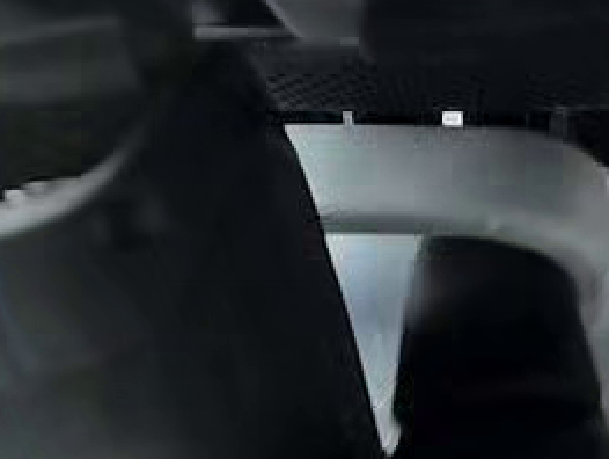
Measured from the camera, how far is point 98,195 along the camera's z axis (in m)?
0.053

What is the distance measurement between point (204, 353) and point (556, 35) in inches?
1.53

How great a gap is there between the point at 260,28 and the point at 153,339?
25 millimetres

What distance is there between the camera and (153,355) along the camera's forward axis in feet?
0.177

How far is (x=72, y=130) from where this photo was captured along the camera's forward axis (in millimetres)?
55

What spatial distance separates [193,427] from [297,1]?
0.033 m

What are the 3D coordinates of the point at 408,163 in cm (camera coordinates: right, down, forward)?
(1.1, -0.7, 7.7)

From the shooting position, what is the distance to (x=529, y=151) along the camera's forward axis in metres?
0.076

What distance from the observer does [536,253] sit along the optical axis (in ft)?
0.241

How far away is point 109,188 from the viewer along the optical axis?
0.053m

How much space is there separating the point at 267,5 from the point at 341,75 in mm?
14

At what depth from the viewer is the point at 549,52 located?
61 mm

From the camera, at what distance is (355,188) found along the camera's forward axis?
0.078 meters

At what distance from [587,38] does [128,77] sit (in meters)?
0.037

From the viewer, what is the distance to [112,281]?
0.174ft

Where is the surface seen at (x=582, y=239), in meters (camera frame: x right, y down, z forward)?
(0.030, 0.001, 0.074)

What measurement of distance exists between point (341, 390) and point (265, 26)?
0.031m

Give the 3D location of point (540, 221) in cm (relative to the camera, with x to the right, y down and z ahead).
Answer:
(2.5, -0.1, 7.3)
